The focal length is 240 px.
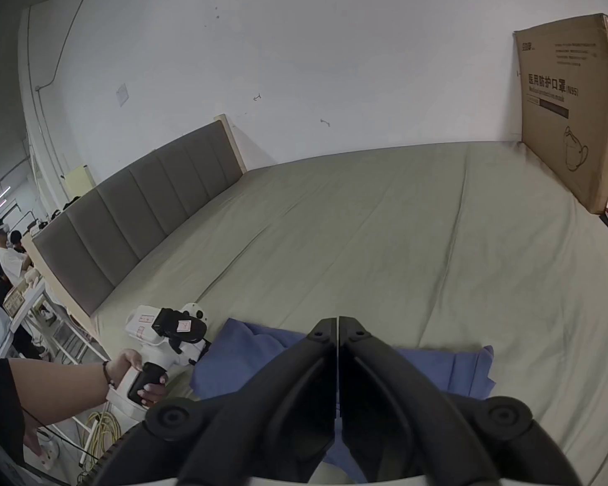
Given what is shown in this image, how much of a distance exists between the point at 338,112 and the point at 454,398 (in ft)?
3.739

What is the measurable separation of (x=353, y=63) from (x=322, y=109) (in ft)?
0.884

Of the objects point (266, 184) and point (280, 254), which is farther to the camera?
point (266, 184)

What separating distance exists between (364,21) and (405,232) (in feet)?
2.966

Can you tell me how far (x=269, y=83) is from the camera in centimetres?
100.4

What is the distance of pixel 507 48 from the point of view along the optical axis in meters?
0.460

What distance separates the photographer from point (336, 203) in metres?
0.680

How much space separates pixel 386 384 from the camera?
6.1 cm

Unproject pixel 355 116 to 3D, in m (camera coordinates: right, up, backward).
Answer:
(0.226, 0.580, -0.960)

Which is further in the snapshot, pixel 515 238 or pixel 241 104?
pixel 241 104

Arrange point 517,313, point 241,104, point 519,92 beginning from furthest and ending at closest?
point 241,104, point 519,92, point 517,313

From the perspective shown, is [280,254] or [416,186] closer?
[280,254]

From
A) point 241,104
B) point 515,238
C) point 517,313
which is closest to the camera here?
point 517,313

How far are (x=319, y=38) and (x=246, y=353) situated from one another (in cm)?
115.7

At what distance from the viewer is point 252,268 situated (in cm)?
55.6

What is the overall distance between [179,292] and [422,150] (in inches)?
38.72

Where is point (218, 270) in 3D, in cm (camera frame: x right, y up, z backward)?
(-22.4, -7.3, -59.8)

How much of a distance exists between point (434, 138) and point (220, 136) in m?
1.114

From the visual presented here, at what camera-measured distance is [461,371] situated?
226 mm

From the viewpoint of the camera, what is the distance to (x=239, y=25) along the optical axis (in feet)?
2.722

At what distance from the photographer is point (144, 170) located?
841mm

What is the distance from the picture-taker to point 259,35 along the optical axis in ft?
2.772

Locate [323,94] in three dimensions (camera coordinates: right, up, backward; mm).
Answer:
(76, 687, -947)
